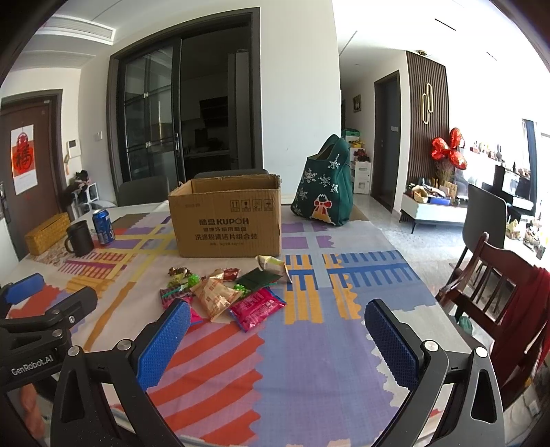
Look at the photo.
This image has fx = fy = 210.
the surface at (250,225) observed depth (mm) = 418
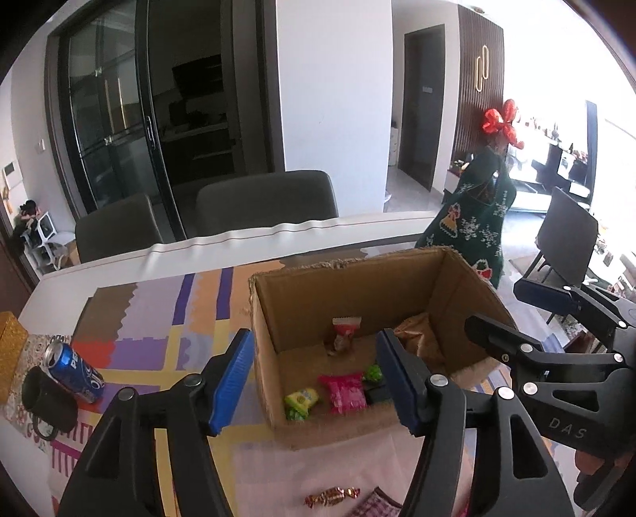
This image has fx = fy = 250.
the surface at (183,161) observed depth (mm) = 2727
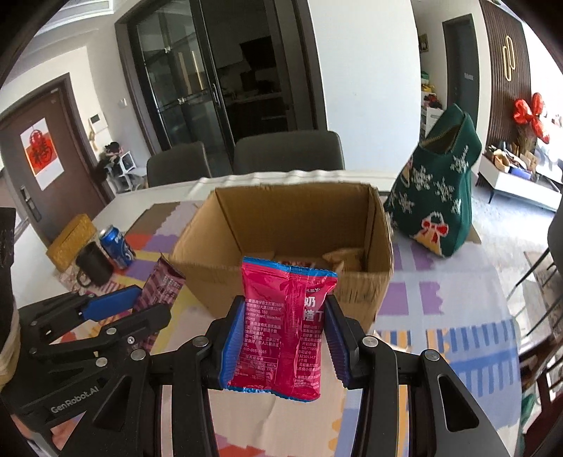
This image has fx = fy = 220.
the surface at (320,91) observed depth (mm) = 1041
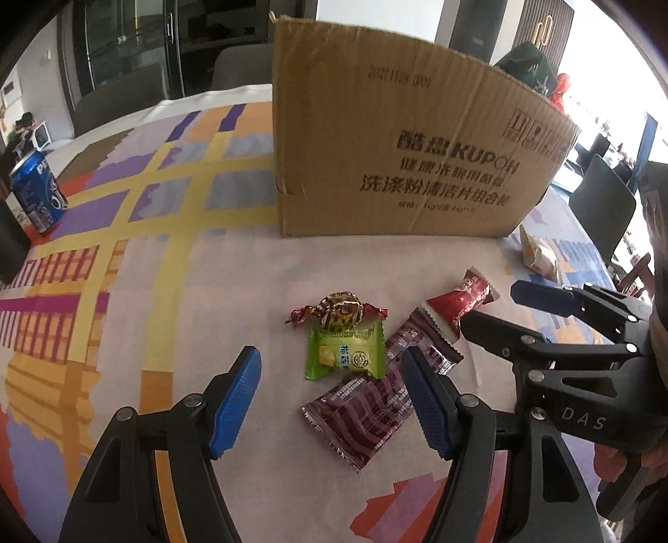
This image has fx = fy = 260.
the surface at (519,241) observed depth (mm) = 230
